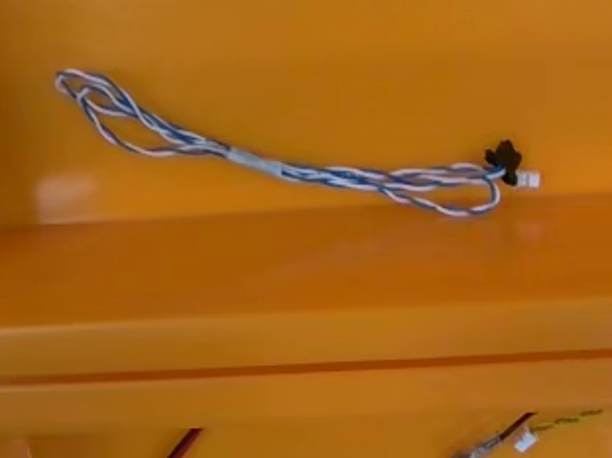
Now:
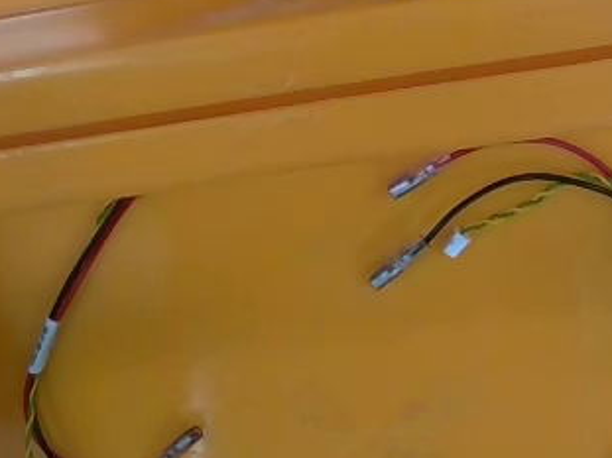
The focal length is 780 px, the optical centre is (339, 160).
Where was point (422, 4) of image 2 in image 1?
[557, 303]
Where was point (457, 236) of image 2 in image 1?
[527, 435]
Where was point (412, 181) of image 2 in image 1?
hidden
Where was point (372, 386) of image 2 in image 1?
out of view
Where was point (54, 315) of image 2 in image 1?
out of view
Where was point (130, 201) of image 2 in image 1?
hidden
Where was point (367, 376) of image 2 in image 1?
out of view
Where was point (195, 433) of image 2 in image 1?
out of view
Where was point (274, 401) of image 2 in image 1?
out of view
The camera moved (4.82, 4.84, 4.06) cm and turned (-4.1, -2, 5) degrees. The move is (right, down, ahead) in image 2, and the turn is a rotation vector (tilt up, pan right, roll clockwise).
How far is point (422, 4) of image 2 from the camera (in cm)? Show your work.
Same point in image 1: (557, 303)
Lens distortion: small
Without the rotation = (557, 303) rotated by (4.1, 2, -5) degrees = (594, 227)
Shift in y = 227 - 4 = 223 px
Pixels from centre = 227 - 160 = 67 px
Depth = (focal length * move down - pixels from centre * move ahead) / shift = (780 * 4.84 - 67 * 4.06) / 223 = (3775.2 - 272.02) / 223 = 3503.18 / 223 = 15.7 cm
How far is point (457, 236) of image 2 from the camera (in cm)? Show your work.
Same point in image 1: (527, 435)
Lens distortion: small
Without the rotation = (527, 435) rotated by (4.1, 2, -5) degrees = (572, 358)
Shift in y = 358 - 236 = 122 px
Pixels from centre = 358 - 160 = 198 px
Depth = (focal length * move down - pixels from centre * move ahead) / shift = (780 * 4.84 - 198 * 4.06) / 122 = (3775.2 - 803.88) / 122 = 2971.32 / 122 = 24.4 cm
